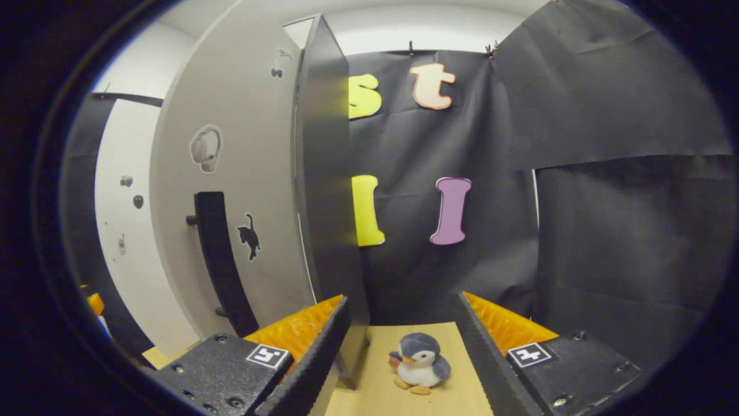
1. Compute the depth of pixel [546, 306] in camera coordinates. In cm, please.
57.3 cm.
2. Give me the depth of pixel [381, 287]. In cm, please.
91.3 cm.
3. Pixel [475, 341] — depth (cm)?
8.9 cm.
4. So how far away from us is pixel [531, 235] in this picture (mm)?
794 mm.
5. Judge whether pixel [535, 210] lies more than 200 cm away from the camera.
No.
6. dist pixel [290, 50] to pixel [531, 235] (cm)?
109.0 cm.
